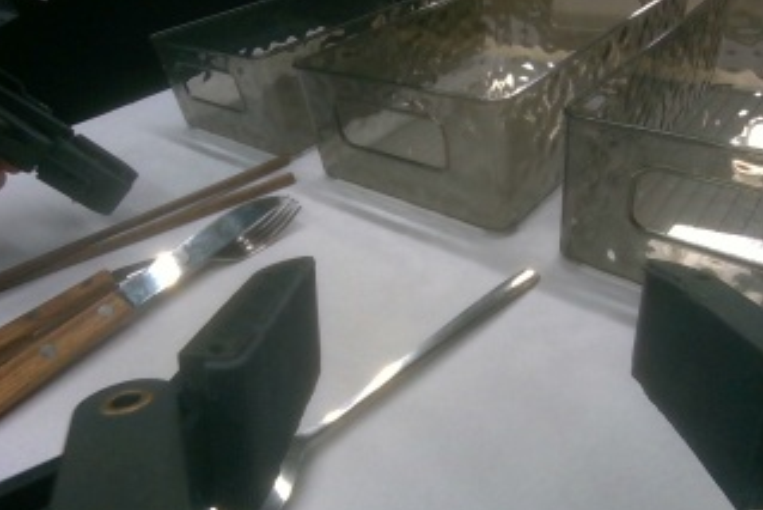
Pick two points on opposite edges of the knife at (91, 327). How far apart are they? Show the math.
Actual span ~ 1.8 cm
Edge pixels: (78, 310), (101, 341)
Apparent span = sqrt((101 - 78)**2 + (341 - 310)**2) = 39 px
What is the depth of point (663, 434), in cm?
18.1
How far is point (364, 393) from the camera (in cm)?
20.8
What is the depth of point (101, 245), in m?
0.31
